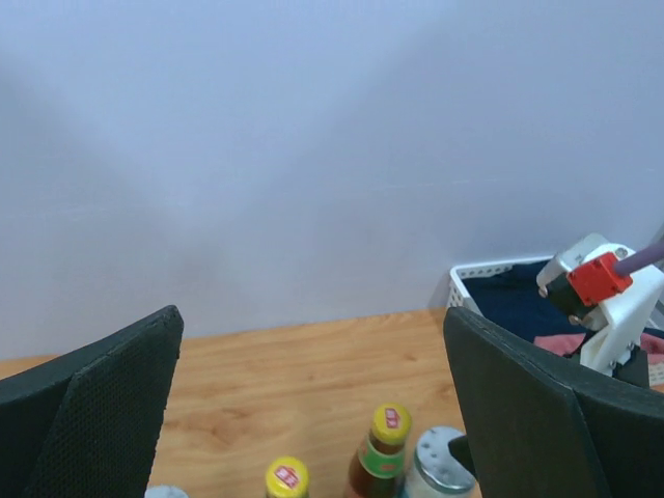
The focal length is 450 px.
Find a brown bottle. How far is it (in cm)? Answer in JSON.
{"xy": [378, 461], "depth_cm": 38.5}
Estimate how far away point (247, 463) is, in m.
0.523
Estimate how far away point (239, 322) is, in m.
0.661
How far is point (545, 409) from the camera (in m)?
0.085
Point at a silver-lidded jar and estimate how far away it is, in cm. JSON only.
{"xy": [439, 477], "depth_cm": 37.4}
